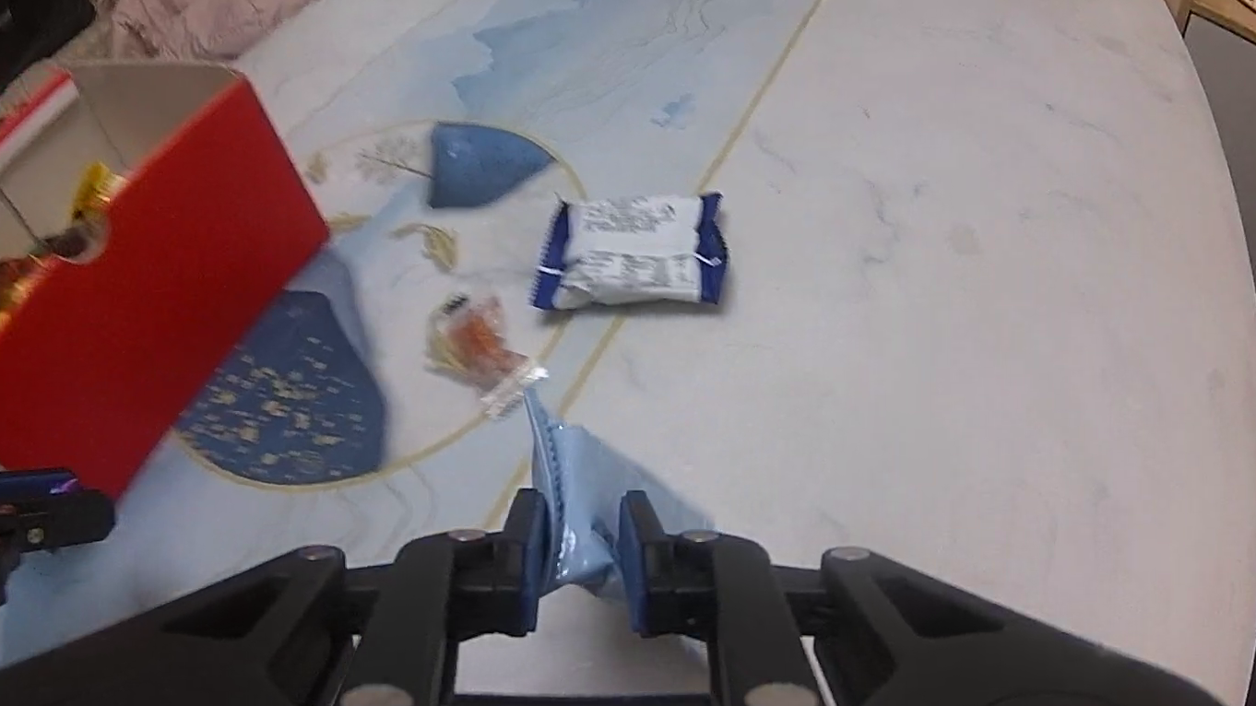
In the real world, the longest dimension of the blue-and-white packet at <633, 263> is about 3 in.
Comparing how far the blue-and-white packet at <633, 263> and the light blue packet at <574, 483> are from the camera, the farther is the blue-and-white packet.
